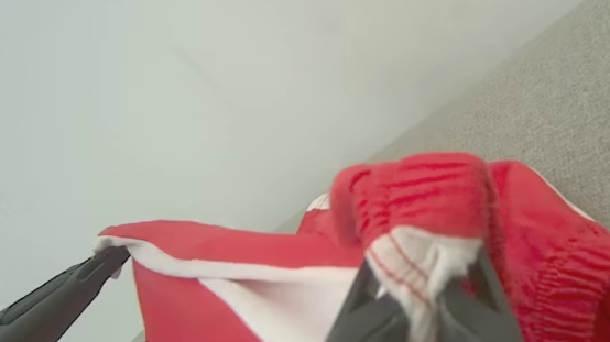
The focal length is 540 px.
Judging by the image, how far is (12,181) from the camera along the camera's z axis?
756 mm

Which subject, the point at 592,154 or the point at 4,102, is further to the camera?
the point at 4,102

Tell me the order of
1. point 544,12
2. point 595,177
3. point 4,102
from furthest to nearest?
1. point 4,102
2. point 544,12
3. point 595,177

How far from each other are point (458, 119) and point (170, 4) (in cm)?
32.5

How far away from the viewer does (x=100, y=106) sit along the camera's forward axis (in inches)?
25.03

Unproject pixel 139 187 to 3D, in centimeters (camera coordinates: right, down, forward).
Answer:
(-18.8, 2.2, 70.7)

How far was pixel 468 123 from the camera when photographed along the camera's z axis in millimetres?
288

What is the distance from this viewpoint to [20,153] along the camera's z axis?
2.349 feet

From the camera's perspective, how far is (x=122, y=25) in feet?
1.840

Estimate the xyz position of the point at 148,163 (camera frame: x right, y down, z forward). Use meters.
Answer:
(-0.169, -0.007, 0.674)

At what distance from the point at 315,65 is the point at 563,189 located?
1.199 feet

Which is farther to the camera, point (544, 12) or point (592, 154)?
point (544, 12)

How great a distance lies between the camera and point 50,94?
2.107 ft

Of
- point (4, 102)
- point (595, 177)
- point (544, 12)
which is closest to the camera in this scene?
point (595, 177)

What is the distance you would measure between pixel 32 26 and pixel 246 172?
23.5 cm

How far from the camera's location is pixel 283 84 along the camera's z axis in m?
0.552

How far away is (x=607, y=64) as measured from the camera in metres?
0.214

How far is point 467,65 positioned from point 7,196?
0.601 m

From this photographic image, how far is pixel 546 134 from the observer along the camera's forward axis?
21.8 cm

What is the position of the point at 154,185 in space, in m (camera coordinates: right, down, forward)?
(-0.169, 0.019, 0.697)

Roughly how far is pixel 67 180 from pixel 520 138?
0.620 metres

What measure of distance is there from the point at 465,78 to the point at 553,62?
23.7 cm
